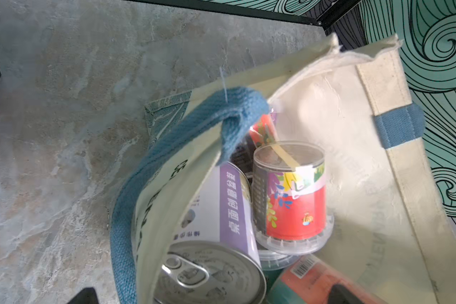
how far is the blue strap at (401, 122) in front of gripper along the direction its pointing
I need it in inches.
7.4 inches

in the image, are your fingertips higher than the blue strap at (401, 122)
No

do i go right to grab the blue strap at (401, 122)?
Yes

